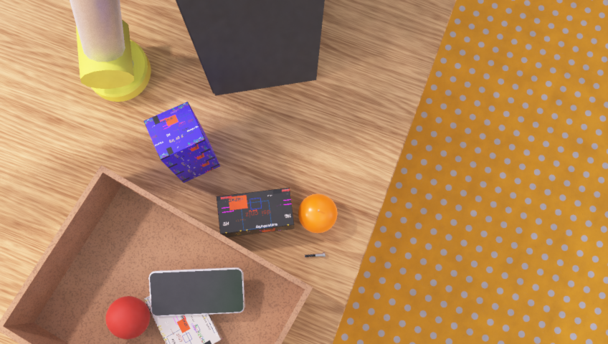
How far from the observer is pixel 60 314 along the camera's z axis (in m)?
1.07

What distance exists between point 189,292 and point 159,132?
0.29m

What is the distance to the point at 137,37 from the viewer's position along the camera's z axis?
118.0cm

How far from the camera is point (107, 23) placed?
90.1cm

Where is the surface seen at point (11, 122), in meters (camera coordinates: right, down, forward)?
(-0.545, -0.093, 1.144)

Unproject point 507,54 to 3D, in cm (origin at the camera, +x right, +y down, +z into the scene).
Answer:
(62.6, -36.2, 188.2)

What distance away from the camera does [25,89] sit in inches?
45.53

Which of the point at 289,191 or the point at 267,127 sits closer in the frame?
the point at 289,191

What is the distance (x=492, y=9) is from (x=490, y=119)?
355 mm

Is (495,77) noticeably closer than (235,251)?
No

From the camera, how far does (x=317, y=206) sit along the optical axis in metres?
1.06

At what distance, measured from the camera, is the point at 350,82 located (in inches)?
46.05

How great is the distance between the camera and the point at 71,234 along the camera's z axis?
102.0cm

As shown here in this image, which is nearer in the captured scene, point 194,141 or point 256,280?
point 194,141

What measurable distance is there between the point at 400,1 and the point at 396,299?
877 millimetres

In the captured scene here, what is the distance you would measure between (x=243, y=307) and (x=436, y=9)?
677 mm

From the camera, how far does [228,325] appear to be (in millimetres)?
1075
